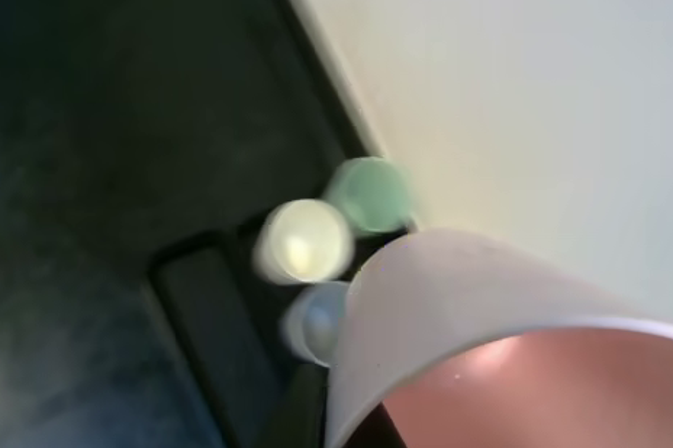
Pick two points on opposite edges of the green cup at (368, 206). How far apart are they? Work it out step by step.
True size ≈ 7.6 cm
Opposite edges: (361, 157), (373, 234)
Size in pixels = √((373 − 361)² + (234 − 157)²) = 78 px
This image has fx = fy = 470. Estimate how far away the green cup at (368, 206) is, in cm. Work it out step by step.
Distance from the camera = focal length × true size / size in pixels = 470 × 7.6 / 78 = 45.8 cm
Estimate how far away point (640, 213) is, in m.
0.31
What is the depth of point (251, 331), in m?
0.45
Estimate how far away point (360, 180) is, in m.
0.45
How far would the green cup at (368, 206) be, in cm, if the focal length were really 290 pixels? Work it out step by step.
Distance from the camera = focal length × true size / size in pixels = 290 × 7.6 / 78 = 28.3 cm
